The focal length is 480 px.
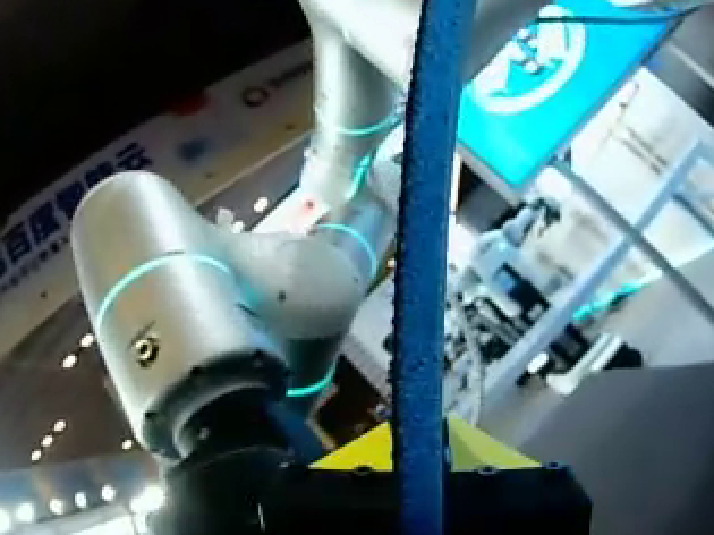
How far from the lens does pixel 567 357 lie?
3.012 metres

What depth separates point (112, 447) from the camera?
555.4 cm

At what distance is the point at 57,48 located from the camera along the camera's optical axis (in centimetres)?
397.8

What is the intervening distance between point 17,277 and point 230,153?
11.944 ft

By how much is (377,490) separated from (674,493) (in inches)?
15.14

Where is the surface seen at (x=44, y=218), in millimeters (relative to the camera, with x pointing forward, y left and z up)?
(5732, 4472, 589)

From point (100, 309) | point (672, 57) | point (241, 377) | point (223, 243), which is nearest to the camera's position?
point (241, 377)

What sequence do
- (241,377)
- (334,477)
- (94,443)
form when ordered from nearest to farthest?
(334,477) → (241,377) → (94,443)

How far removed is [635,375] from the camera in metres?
0.635

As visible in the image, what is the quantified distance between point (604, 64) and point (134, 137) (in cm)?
602.6

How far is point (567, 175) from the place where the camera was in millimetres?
1420

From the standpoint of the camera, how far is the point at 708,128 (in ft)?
4.684

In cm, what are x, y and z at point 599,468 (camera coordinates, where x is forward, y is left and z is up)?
(49.3, -28.4, -25.1)

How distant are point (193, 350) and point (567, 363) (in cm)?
320.4

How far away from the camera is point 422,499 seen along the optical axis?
0.068 m

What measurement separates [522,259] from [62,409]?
20.568 ft

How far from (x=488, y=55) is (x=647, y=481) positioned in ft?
1.374

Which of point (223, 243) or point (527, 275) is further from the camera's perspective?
point (527, 275)

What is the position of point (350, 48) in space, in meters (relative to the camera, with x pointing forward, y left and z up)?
(0.383, 0.010, 0.187)

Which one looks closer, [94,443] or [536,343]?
[536,343]

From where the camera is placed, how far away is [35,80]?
4084mm

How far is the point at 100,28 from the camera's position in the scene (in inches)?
163.66
